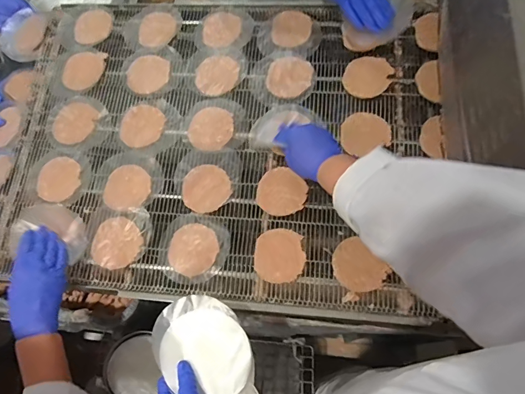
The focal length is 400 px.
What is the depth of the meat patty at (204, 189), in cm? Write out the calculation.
Endpoints: (181, 190), (233, 190)
True size ≈ 8.9 cm
Size in pixels = 233 − 181 = 52 px
Depth = focal length × true size ÷ size in pixels = 400 × 8.9 ÷ 52 = 68.5 cm
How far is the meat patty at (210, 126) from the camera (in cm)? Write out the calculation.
Endpoints: (186, 131), (234, 131)
True size ≈ 8.7 cm
Size in pixels = 234 − 186 = 48 px
Depth = focal length × true size ÷ size in pixels = 400 × 8.7 ÷ 48 = 72.5 cm
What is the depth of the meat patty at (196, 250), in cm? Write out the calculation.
Endpoints: (193, 222), (193, 278)
True size ≈ 9.2 cm
Size in pixels = 278 − 222 = 56 px
Depth = focal length × true size ÷ size in pixels = 400 × 9.2 ÷ 56 = 65.7 cm
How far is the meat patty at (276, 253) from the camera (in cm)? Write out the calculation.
Endpoints: (279, 228), (279, 284)
True size ≈ 9.0 cm
Size in pixels = 284 − 228 = 56 px
Depth = focal length × true size ÷ size in pixels = 400 × 9.0 ÷ 56 = 64.3 cm
